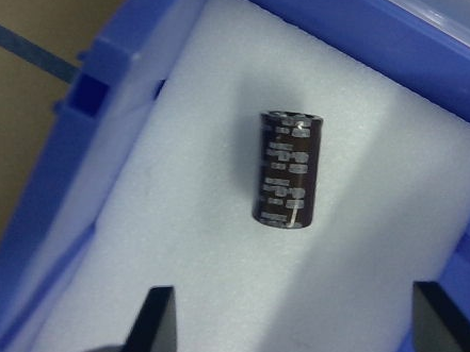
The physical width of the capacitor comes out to 2.8 centimetres.
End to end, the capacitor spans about 5.9 centimetres.
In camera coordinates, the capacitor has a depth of 24.4 centimetres.
